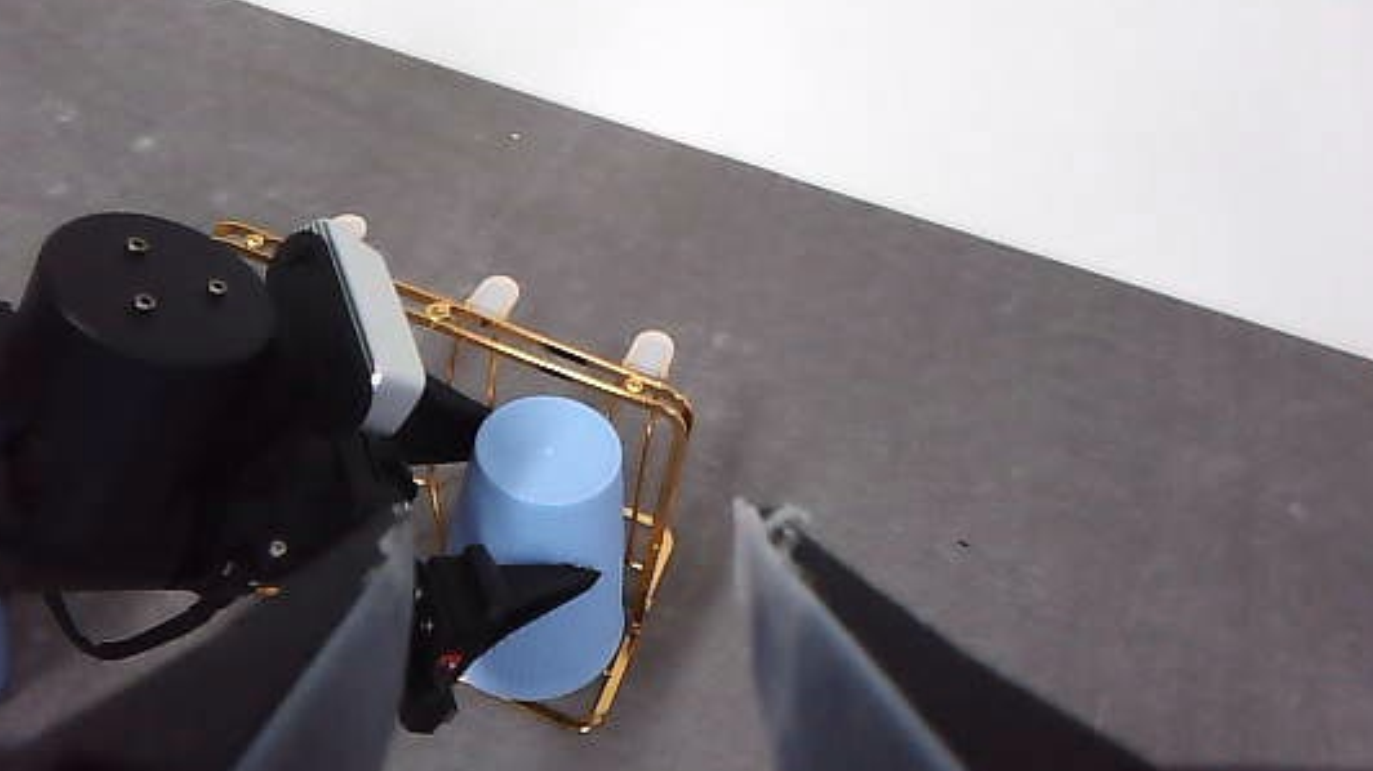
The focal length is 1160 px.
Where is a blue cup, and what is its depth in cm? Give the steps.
Pixel: (540, 498)
Endpoints: (450, 547), (623, 547)
Size in the image = 623 − 450 = 173 px
True size ≈ 5.9 cm
Distance from the camera = focal length × true size ÷ size in the image = 1160 × 5.9 ÷ 173 = 39.6 cm
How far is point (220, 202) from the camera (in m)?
0.766
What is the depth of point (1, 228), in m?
0.722
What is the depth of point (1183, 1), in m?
0.706
